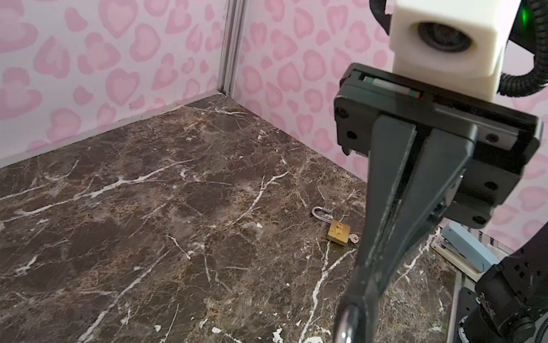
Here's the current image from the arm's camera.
- the surface at (326, 211) observed depth (centimeters): 66.5
- the surface at (512, 137) observed depth (centimeters): 13.8
- the surface at (477, 221) observed depth (centimeters): 17.1
- the surface at (287, 279) observed depth (centimeters): 52.5
- the surface at (182, 336) observed depth (centimeters): 43.6
- the surface at (482, 321) observed depth (centimeters): 44.7
- distance the surface at (182, 336) to the surface at (326, 211) (centimeters): 33.6
